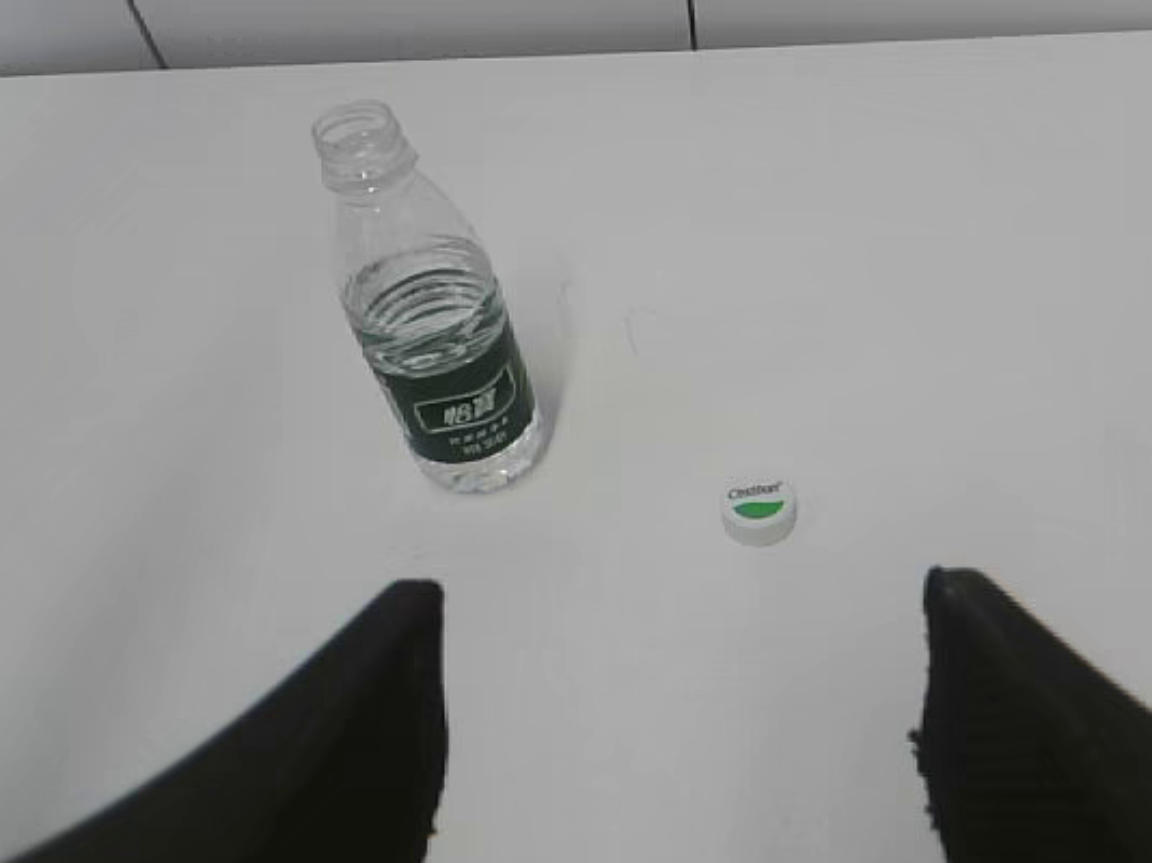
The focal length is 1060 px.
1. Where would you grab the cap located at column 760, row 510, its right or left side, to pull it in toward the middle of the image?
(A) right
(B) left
(B) left
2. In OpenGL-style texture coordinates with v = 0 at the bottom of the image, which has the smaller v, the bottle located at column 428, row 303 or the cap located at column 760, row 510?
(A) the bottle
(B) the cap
(B) the cap
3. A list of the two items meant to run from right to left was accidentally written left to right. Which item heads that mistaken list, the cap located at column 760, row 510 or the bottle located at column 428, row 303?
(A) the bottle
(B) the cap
(A) the bottle
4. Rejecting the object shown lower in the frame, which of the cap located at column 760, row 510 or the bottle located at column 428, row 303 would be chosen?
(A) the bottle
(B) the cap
(A) the bottle
